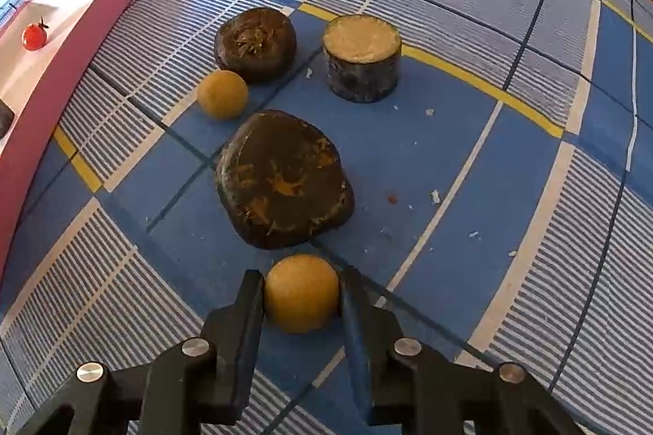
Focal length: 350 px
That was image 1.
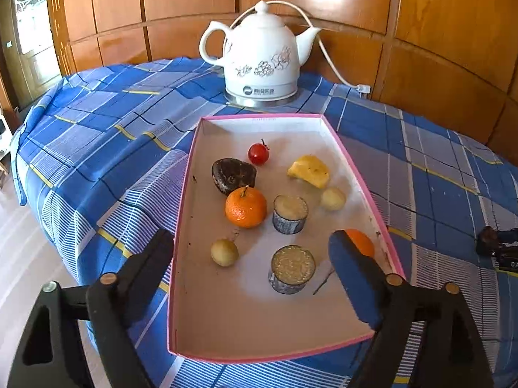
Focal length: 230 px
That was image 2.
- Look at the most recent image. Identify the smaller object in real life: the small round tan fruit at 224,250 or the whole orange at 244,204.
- The small round tan fruit
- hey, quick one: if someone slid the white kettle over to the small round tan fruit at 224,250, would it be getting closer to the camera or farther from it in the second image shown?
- Closer
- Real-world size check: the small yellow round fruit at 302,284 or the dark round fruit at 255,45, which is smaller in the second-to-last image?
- The small yellow round fruit
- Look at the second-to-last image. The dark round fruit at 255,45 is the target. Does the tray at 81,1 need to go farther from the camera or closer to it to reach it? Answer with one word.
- Closer
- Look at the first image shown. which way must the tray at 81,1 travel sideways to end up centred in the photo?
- Right
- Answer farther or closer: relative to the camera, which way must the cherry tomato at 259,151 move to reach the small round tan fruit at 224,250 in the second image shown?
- Closer
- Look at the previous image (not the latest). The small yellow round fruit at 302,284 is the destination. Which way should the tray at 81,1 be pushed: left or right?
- Right
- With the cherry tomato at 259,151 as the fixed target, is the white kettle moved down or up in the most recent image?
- Down
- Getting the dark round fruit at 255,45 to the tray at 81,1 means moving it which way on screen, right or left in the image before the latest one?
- Left
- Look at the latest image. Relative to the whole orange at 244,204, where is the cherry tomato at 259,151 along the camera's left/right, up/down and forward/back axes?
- Right: 1.6 cm; up: 5.3 cm; forward: 7.5 cm
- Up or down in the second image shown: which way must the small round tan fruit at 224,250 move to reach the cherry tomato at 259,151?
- Up
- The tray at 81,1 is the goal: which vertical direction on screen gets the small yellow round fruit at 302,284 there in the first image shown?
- Up
